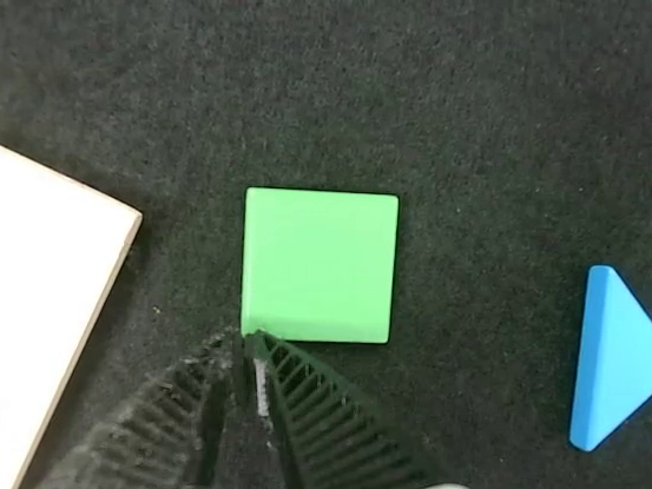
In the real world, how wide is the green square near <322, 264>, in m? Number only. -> 0.037
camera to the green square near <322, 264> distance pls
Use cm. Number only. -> 12.8
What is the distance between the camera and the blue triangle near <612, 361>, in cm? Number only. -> 13.6
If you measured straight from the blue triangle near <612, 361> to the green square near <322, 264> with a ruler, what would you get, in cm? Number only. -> 7.8
